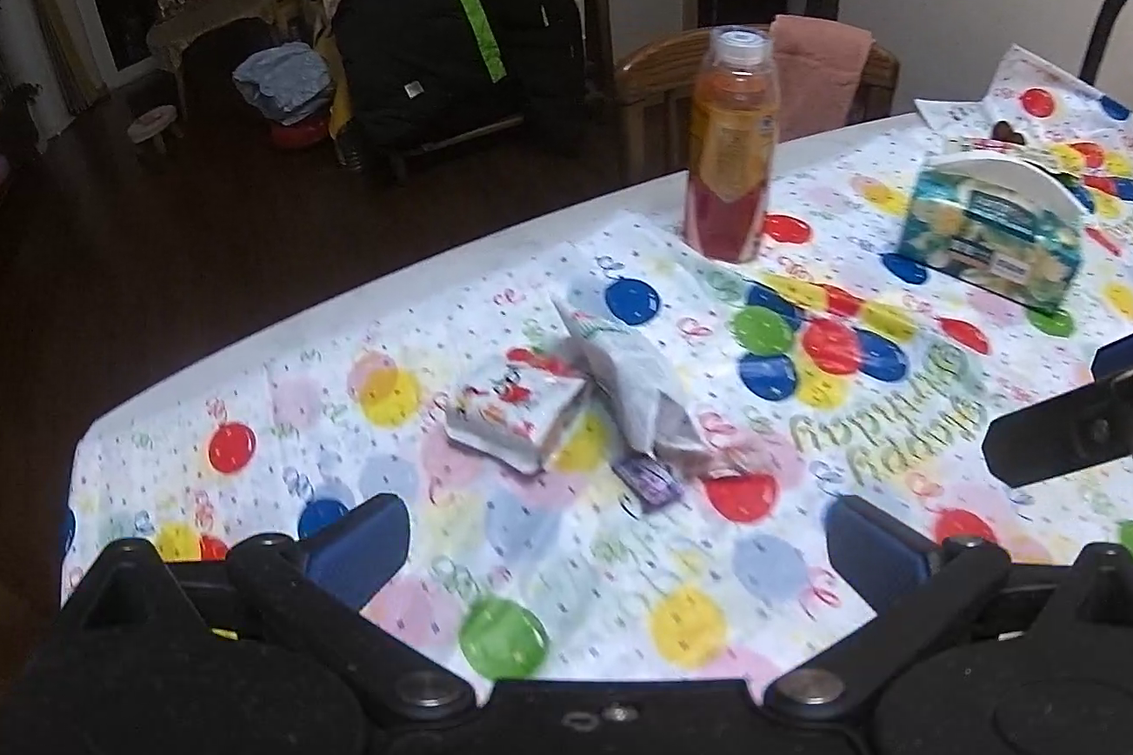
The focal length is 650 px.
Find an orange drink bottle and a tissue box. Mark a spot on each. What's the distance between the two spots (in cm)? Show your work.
Orange drink bottle: at (731, 149), depth ≈ 45.7 cm
Tissue box: at (993, 227), depth ≈ 46.4 cm
Gap across the image ≈ 22.9 cm
Depth gap = 46.4 - 45.7 = 0.7 cm
Total distance = √(gap across the image² + depth gap²) = √(22.9² + 0.7²) = 22.9 cm
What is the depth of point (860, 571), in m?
0.116
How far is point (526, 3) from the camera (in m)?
1.661
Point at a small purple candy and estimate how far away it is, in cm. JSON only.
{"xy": [654, 484], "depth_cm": 38.3}
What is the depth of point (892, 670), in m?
0.061
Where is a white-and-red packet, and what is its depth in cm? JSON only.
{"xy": [517, 410], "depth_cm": 39.2}
